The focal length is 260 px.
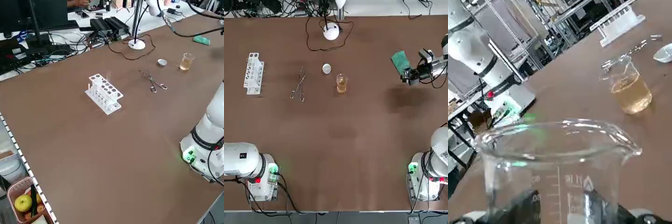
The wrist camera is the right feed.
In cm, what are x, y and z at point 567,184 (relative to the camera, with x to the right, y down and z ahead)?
(0.4, 3.4, 12.4)

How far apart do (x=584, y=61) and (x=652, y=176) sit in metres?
0.837

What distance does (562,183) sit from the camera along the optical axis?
0.408ft

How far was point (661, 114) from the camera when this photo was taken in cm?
46.5

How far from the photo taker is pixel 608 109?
0.624 metres

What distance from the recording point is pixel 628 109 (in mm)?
528

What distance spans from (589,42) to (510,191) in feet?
4.499

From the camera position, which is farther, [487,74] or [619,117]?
[487,74]

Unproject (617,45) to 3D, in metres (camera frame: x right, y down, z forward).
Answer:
(0.230, -0.265, 1.004)

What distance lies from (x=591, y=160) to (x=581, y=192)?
0.054 ft

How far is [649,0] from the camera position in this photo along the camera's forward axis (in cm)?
128.9

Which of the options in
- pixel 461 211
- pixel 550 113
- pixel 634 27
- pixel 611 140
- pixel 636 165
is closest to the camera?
pixel 611 140

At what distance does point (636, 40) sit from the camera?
913 mm

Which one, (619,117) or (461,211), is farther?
(461,211)

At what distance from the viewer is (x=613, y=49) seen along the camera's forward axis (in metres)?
0.988

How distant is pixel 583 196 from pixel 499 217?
1.63 inches

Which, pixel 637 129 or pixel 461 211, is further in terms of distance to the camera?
pixel 461 211

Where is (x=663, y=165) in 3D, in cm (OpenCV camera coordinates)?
(14.9, 7.8, 36.7)

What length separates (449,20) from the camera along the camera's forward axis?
0.979 m

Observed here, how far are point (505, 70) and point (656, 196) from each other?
0.843 meters

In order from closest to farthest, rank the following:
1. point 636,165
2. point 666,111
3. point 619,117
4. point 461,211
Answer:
point 636,165 < point 666,111 < point 619,117 < point 461,211

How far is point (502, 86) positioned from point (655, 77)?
2.115 ft

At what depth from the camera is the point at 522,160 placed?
0.123 meters
